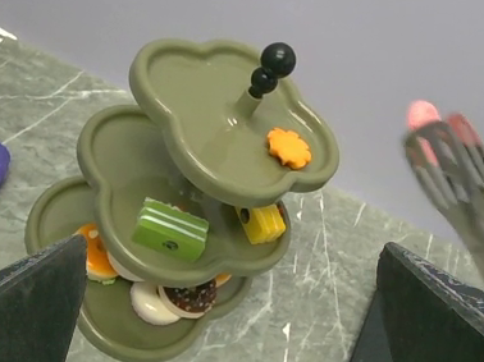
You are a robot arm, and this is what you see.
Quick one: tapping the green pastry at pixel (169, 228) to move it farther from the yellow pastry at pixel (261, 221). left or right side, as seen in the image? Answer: right
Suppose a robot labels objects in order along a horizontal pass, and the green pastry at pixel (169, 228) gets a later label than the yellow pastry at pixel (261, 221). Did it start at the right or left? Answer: right
